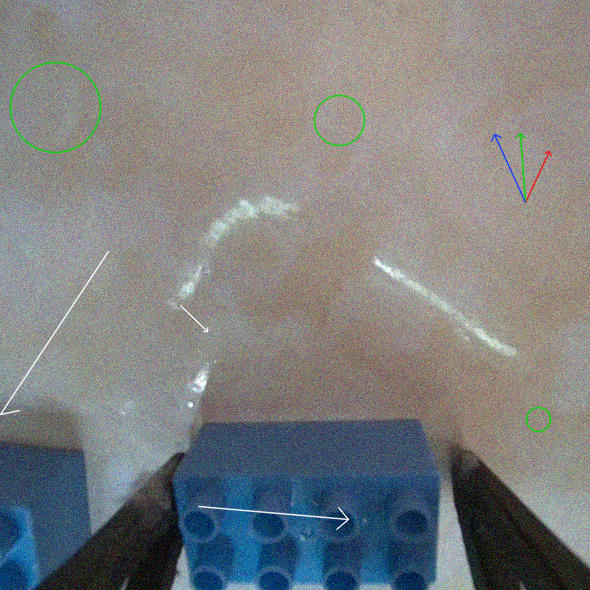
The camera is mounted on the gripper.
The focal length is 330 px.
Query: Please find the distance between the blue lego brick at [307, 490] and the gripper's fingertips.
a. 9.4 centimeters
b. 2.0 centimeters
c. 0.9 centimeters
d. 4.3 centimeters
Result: b
